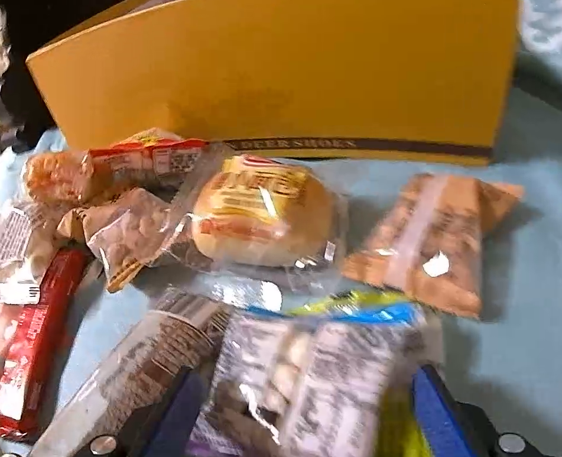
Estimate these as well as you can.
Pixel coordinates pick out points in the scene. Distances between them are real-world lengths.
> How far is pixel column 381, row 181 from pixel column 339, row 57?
3.1 inches.
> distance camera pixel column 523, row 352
5.0 inches.
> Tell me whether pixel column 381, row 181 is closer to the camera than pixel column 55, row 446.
No.
